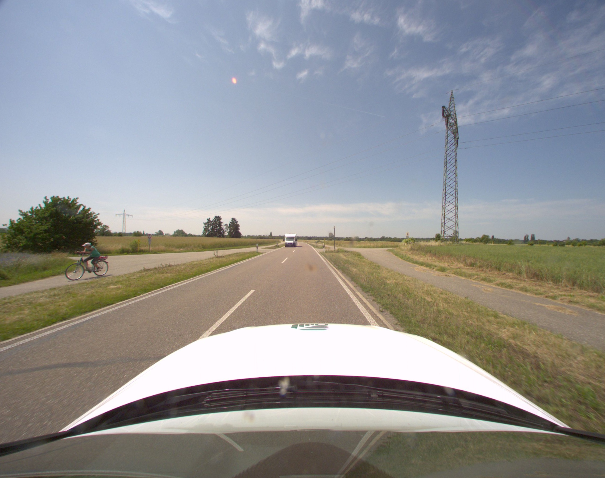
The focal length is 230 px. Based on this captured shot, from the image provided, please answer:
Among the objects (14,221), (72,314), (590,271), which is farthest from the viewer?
(14,221)

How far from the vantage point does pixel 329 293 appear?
635 cm

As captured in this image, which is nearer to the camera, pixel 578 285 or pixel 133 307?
pixel 133 307

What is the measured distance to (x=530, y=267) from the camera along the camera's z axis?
9.56 metres

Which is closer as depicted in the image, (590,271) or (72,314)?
(72,314)

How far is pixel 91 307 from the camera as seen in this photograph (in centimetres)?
518

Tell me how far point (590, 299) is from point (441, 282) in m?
3.48

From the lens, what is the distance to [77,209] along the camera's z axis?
27676mm

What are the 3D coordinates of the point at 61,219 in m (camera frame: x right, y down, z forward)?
(-27.70, -1.96, 25.52)

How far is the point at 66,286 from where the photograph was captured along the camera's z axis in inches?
302

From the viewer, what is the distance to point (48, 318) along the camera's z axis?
14.6 feet

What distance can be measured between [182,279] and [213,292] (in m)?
3.15

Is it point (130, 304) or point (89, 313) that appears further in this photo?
point (130, 304)

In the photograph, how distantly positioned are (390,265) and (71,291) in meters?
14.0

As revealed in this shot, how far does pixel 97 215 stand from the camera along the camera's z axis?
93.3ft

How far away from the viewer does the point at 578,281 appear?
7.46 metres

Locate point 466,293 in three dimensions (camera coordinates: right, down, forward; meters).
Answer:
(4.72, 1.62, 6.69)

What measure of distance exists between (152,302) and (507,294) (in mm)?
9885

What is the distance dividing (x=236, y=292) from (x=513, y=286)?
9045mm

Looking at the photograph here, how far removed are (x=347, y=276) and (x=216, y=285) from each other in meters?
5.08

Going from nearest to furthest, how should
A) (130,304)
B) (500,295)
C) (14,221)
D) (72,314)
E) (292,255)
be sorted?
(72,314), (130,304), (500,295), (292,255), (14,221)

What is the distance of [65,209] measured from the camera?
26588mm

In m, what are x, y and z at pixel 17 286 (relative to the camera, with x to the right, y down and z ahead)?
(-10.62, 1.79, 8.31)
